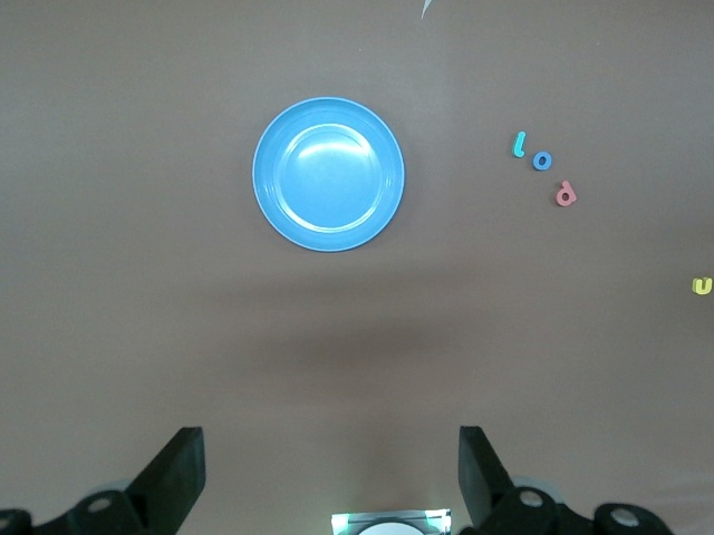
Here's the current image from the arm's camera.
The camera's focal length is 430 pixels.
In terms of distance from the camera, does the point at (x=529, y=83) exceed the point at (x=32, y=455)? no
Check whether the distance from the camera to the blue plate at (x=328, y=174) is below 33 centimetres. no
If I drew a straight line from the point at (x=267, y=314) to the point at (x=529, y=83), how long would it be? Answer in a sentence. Going straight from the point at (x=267, y=314) to the point at (x=529, y=83) covers 48.0 centimetres.
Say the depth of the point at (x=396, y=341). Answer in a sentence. The z-distance from the camera to the point at (x=396, y=341) is 64.0 centimetres.
